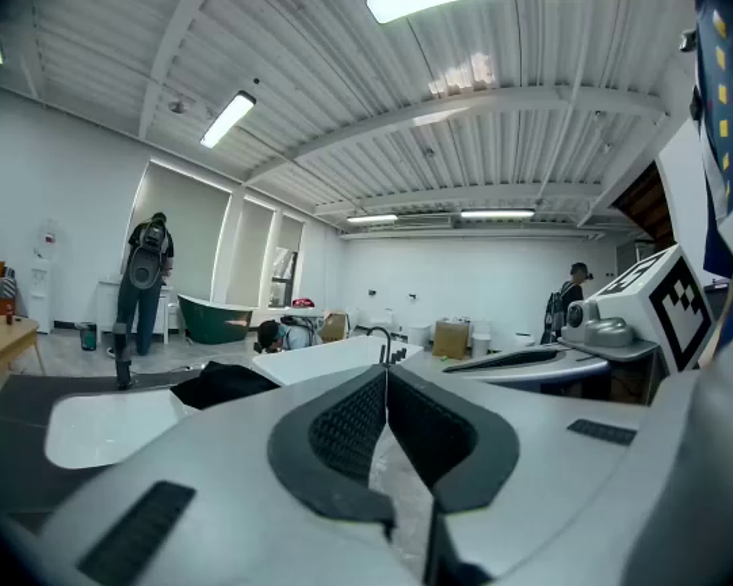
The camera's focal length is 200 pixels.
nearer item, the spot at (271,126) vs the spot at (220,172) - The spot at (271,126).
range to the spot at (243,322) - 3.31 meters.
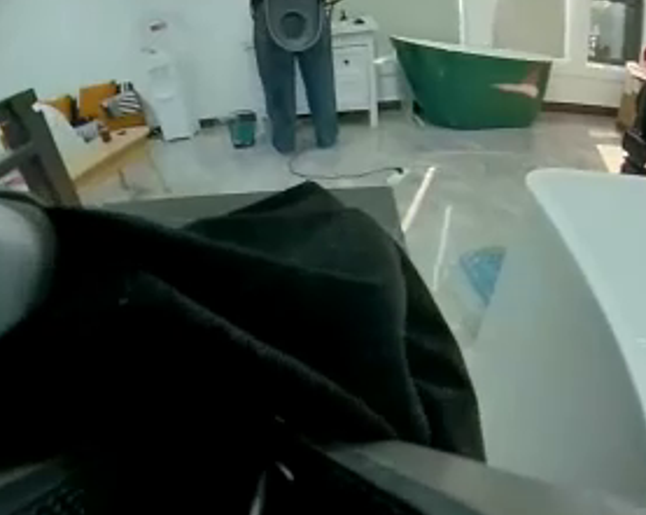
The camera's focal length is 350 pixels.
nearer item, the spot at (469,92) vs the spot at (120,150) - The spot at (120,150).
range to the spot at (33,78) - 2.89 meters.
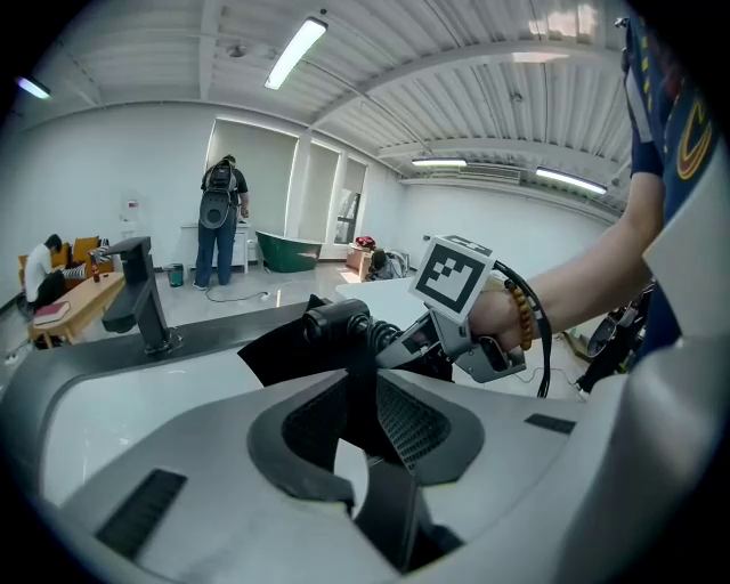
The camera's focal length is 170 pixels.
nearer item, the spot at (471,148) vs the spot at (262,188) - The spot at (471,148).
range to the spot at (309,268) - 3.34 meters.
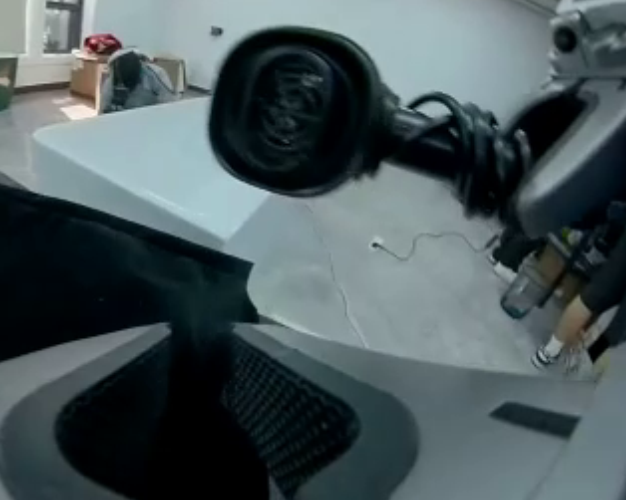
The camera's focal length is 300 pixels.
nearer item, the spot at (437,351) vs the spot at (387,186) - The spot at (437,351).
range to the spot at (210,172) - 0.80 meters.
